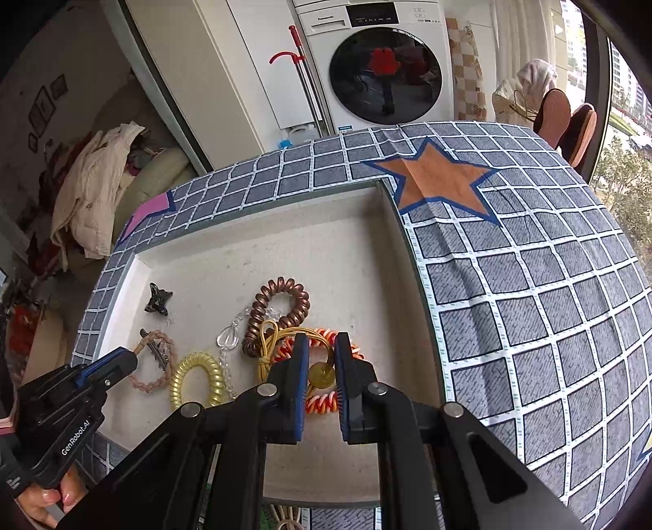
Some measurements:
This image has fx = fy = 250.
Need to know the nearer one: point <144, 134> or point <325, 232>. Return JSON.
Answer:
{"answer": "point <325, 232>"}
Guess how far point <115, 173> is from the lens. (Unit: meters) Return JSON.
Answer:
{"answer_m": 0.723}
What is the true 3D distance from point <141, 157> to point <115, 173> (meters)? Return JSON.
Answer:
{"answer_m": 0.149}
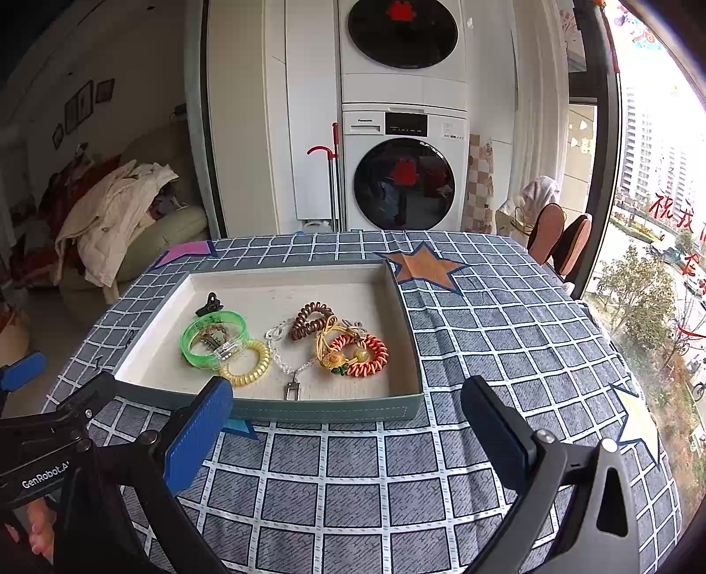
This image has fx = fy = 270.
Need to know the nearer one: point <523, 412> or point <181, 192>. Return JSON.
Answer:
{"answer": "point <523, 412>"}
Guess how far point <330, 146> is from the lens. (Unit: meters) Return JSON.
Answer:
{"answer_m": 1.065}
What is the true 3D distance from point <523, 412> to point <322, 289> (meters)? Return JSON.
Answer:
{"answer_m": 0.277}
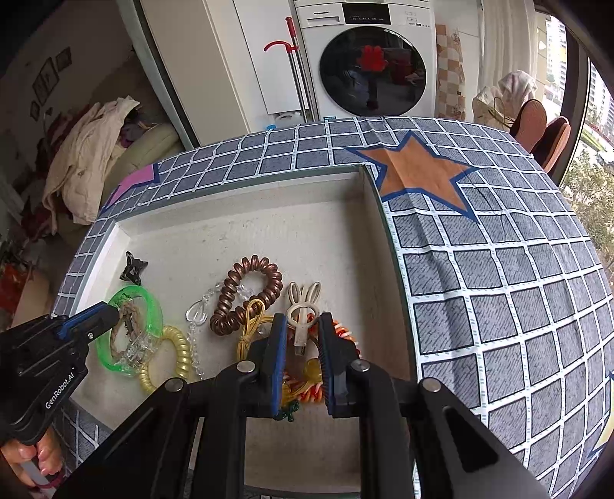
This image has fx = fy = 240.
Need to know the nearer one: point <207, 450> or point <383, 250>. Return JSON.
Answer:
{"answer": "point <207, 450>"}
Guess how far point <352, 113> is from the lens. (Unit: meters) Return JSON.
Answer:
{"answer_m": 0.968}
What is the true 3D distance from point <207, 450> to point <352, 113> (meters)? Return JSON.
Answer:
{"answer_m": 1.238}
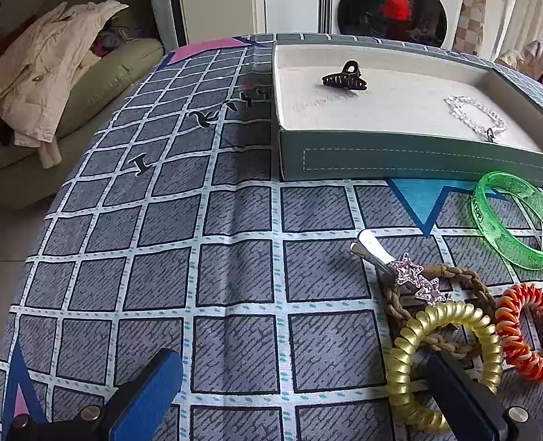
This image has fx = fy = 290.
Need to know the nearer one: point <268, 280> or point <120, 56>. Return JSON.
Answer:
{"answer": "point <268, 280>"}
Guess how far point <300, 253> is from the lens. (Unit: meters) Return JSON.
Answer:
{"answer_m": 0.140}
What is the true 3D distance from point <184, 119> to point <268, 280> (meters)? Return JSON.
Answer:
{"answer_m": 0.185}
